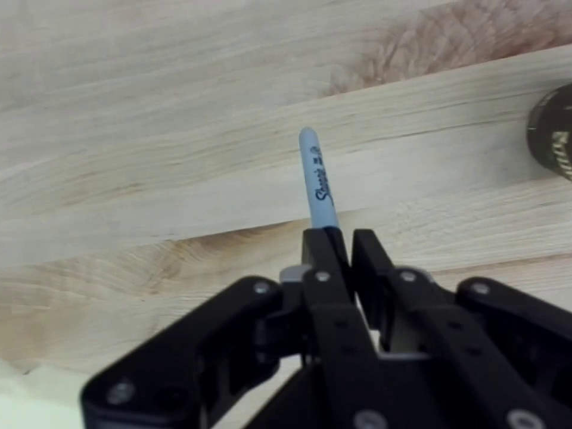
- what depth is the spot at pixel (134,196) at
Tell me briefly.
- Measured from the camera, the spot at pixel (134,196) is 344 millimetres away.
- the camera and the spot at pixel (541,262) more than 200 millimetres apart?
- Yes.
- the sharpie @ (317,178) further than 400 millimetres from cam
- No.
